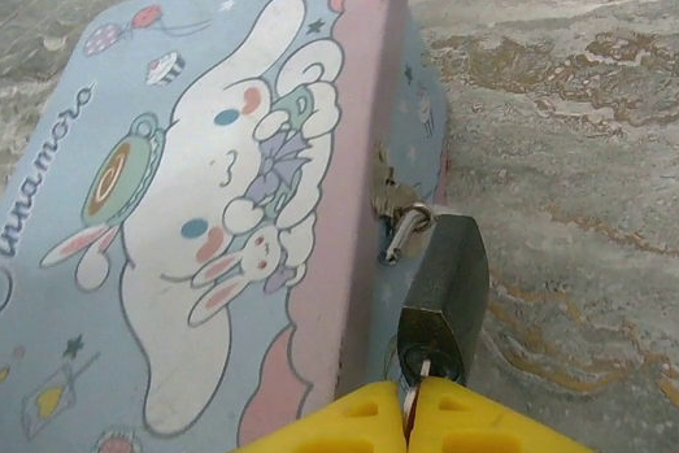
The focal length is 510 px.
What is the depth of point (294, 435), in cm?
7.2
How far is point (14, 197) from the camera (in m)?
0.164
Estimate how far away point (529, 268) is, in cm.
17.1
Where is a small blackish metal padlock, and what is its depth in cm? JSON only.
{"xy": [444, 308], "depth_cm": 8.7}
